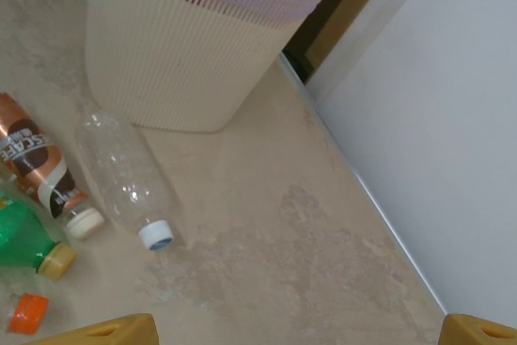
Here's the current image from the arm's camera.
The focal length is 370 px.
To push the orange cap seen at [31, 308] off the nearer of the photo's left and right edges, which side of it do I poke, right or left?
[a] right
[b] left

[a]

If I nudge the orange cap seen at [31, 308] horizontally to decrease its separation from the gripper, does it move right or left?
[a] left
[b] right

[b]

